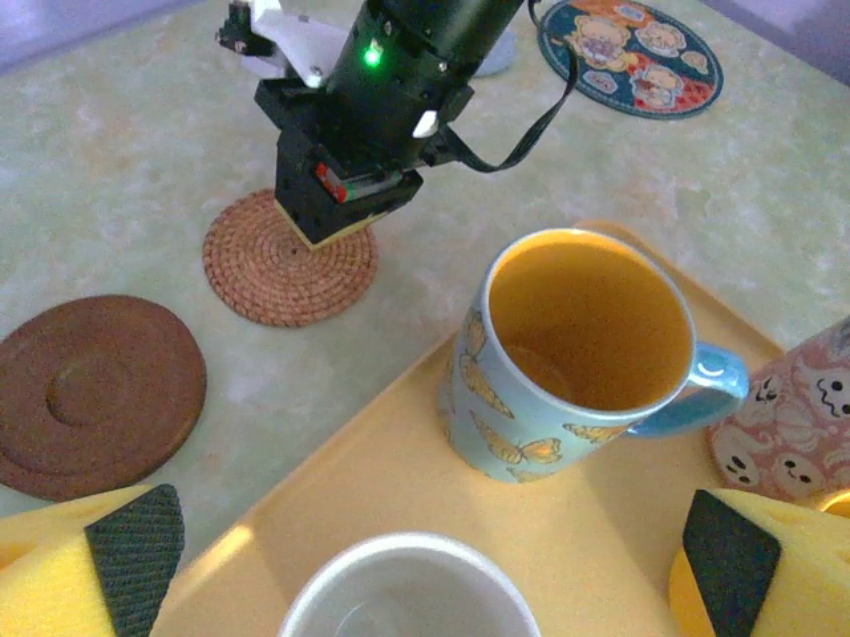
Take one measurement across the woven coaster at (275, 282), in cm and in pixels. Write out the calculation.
Physical size ≈ 10.6 cm
Edge pixels: (207, 233), (361, 294)
Size in the image = sqrt((361 - 207)^2 + (294 - 233)^2) = 166 px
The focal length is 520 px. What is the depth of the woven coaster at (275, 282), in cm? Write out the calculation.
Distance from the camera = focal length * physical size / size in the image = 520 * 10.6 / 166 = 33.2 cm
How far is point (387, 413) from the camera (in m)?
0.287
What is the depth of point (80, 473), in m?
0.247
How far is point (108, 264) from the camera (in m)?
0.313
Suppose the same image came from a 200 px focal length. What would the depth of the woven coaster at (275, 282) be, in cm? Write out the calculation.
Distance from the camera = focal length * physical size / size in the image = 200 * 10.6 / 166 = 12.8 cm
